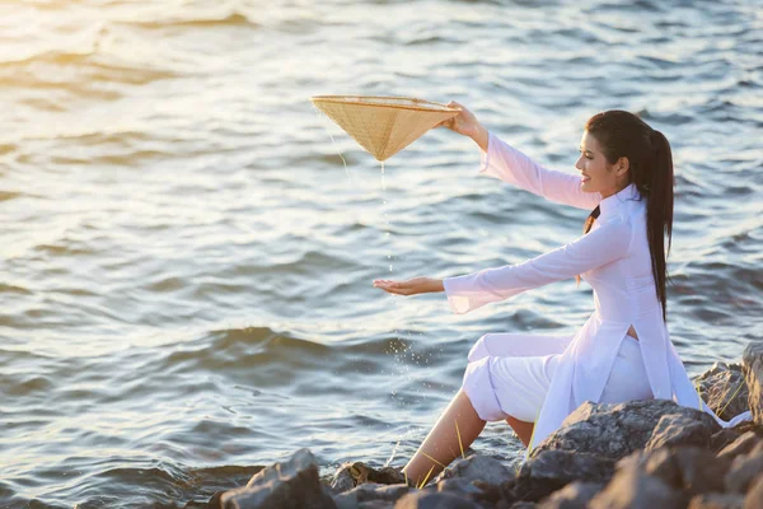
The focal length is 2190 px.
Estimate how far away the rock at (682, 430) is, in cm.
906.5
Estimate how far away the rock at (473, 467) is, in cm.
986.2
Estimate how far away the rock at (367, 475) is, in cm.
1161.7
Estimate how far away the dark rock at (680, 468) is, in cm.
756.7
